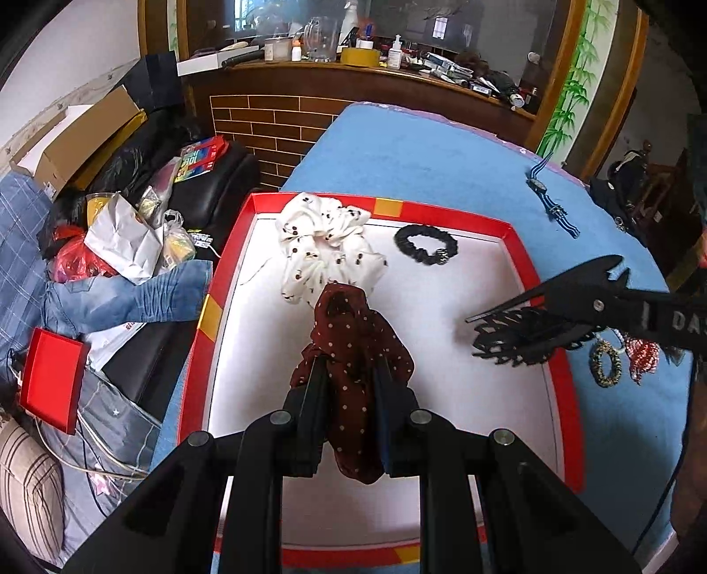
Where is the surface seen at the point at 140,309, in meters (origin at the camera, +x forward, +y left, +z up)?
(0.502, 0.500, -0.033)

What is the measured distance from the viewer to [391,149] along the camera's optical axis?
1.221 feet

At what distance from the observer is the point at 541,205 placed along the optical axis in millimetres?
355

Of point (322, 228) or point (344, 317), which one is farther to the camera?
point (322, 228)

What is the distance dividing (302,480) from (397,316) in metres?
0.128

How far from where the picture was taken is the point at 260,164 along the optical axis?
2.914 feet

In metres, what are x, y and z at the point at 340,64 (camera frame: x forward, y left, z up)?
(0.529, 0.028, 0.619)

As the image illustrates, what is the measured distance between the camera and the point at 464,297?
0.213 meters

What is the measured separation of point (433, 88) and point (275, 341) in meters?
0.747

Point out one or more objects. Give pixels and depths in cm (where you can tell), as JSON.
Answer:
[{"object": "red-rimmed box", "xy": [521, 247], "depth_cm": 23.1}, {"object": "blue cloth", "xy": [420, 154], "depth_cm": 37.6}, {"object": "black hair tie", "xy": [426, 245]}, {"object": "dark red dotted scrunchie", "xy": [354, 348], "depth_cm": 11.8}]

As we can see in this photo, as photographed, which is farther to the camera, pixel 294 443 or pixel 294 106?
pixel 294 106

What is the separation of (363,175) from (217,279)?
23.0cm

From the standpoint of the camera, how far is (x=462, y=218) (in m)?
0.245

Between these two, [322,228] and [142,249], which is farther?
[142,249]

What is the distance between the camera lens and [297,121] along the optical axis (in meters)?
0.714

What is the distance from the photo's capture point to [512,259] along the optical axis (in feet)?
0.803

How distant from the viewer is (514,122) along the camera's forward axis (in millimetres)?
570

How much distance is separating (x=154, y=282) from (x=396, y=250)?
23.13 inches
